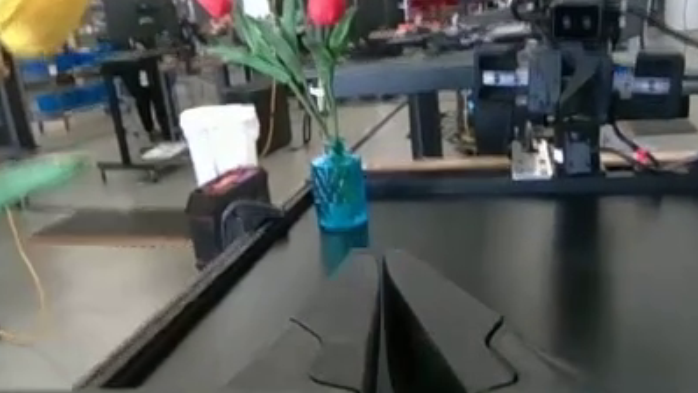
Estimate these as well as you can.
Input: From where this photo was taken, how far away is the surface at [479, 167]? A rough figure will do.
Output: ~82cm
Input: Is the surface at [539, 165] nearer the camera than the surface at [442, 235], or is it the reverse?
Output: the surface at [442, 235]
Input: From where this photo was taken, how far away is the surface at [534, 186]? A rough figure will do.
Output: ~74cm
